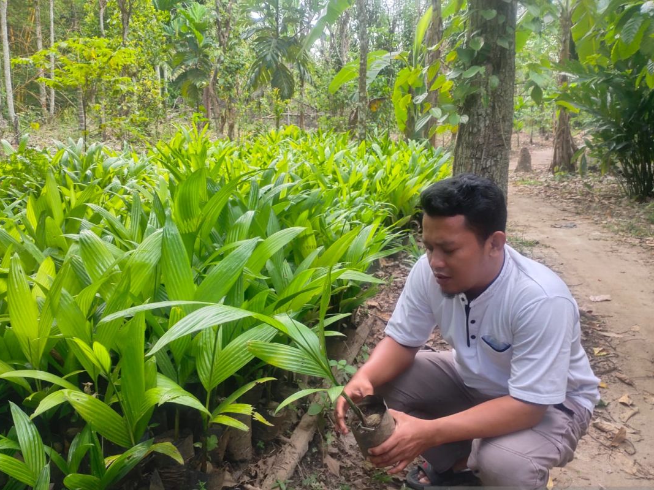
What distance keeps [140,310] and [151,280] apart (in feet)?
1.20

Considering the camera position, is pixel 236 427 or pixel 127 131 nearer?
pixel 236 427

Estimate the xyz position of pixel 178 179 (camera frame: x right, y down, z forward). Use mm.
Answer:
(-816, -362, 2805)

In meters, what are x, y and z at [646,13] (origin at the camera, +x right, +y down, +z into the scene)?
(1.58, -1.15, 2.59)

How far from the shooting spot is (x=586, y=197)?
812cm

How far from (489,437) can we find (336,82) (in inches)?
138

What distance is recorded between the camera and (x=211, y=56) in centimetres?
1004

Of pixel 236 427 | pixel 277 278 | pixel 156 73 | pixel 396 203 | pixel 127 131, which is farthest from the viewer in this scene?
pixel 156 73

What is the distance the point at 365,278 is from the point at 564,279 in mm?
2806

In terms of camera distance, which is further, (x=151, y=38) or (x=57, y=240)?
(x=151, y=38)

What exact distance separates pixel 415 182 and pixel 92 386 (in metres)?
3.27

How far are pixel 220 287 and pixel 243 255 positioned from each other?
12cm

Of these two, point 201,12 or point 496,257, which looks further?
point 201,12

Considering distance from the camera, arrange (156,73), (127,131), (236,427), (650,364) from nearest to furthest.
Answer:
(236,427), (650,364), (127,131), (156,73)

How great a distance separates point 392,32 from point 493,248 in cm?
1494

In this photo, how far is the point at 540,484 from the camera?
1639 millimetres

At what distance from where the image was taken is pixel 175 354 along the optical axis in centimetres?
150

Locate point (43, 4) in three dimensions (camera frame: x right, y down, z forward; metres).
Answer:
(-8.10, -6.88, 14.48)

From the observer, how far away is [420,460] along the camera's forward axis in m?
2.16

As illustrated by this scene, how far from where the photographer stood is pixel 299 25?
11323 mm

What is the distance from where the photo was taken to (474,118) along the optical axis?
3.00m

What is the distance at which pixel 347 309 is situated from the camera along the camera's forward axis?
8.07 ft

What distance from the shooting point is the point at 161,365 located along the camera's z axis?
1.49 meters
